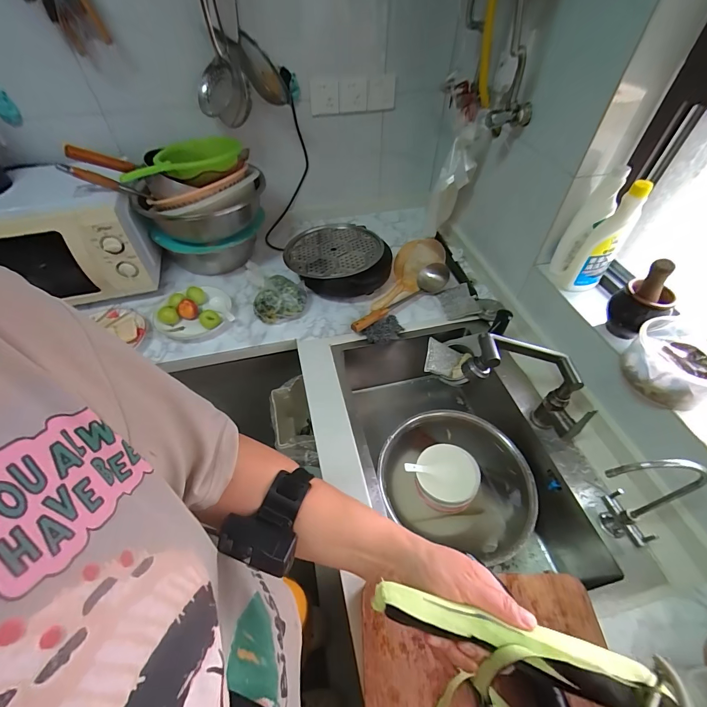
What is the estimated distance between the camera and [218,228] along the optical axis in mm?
895

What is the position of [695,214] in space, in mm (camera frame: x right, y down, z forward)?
(661, -269, 669)

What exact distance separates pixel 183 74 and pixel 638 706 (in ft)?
4.483

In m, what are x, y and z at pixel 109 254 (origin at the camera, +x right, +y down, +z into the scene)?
(-0.597, -0.242, 0.845)

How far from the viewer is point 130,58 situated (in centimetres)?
93.2

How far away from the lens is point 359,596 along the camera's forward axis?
1.841ft

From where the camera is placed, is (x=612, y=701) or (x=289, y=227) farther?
(x=289, y=227)

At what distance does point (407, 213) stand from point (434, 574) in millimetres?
1201

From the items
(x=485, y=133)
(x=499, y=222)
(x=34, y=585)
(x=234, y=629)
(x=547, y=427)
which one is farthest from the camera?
(x=499, y=222)

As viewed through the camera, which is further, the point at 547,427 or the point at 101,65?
the point at 101,65

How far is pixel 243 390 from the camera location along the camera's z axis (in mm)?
924

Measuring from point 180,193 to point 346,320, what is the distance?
505mm

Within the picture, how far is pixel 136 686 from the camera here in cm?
16.8

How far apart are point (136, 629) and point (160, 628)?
0.048 feet

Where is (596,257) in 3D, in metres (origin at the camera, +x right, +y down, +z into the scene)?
(0.498, -0.196, 0.707)

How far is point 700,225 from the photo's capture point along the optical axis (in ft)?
2.228

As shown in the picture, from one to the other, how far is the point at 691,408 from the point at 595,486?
21.1 cm

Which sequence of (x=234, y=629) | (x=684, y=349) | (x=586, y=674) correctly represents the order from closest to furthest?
(x=586, y=674)
(x=234, y=629)
(x=684, y=349)

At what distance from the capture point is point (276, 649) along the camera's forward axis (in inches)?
14.08

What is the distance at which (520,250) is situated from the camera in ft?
3.311

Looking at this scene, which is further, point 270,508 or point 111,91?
point 111,91

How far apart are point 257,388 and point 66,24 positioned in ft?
3.083

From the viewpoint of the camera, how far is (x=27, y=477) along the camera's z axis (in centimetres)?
16.1
